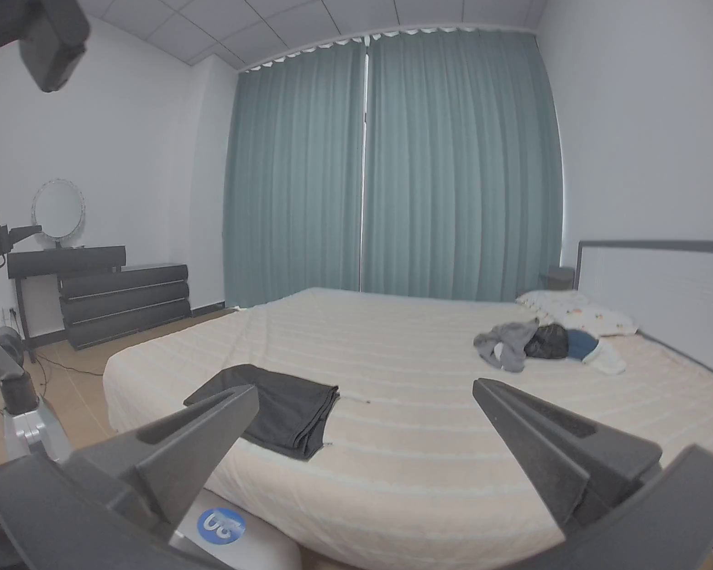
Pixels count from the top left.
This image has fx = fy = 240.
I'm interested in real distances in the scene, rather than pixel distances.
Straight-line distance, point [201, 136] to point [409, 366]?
2759 mm
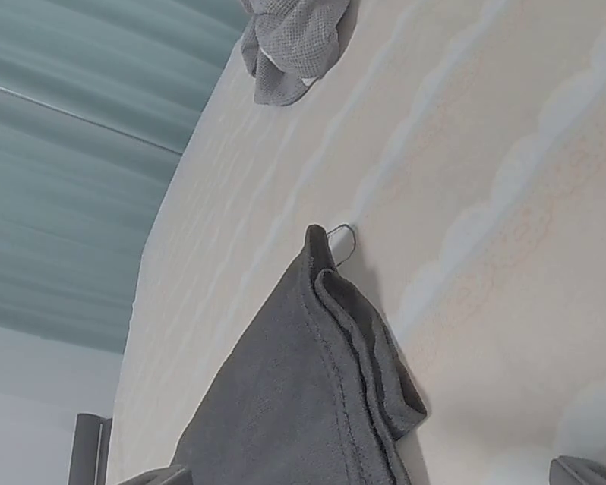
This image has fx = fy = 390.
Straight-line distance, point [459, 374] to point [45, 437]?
3028 mm
